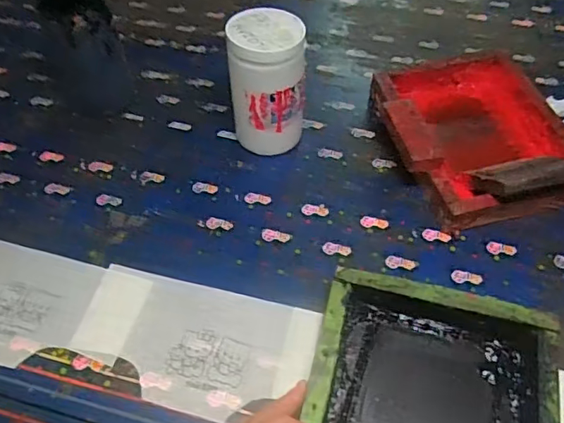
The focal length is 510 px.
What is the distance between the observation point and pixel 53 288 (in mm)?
598

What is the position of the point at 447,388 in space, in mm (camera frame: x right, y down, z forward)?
(168, 180, 523)

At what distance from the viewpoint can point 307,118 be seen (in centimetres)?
76.1

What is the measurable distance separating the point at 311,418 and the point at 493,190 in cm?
34.1

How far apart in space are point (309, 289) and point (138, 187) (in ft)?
0.906

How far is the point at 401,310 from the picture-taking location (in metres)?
0.569

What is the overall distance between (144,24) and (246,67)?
414 millimetres

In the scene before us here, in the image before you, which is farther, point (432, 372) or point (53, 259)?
point (53, 259)

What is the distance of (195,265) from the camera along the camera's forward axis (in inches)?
24.20

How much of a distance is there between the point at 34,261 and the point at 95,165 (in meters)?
0.162

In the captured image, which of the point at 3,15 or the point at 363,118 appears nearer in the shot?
the point at 363,118

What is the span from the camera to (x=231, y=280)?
23.83 inches

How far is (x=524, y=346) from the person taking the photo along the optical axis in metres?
0.524

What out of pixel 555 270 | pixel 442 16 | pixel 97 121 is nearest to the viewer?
pixel 555 270

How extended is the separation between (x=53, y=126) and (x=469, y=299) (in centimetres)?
63.7

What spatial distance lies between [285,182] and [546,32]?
576 mm

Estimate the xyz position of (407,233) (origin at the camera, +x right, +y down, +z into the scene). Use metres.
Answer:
(0.156, 0.027, 0.639)

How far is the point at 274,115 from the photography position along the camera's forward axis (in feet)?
2.137

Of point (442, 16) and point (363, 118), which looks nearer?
point (363, 118)

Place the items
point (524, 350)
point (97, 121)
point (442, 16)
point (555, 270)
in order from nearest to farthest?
point (524, 350), point (555, 270), point (97, 121), point (442, 16)

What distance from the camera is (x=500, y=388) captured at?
0.521 meters

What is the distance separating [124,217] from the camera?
65.9 centimetres

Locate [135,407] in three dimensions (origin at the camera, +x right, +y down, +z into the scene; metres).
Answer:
(-0.148, 0.197, 0.517)
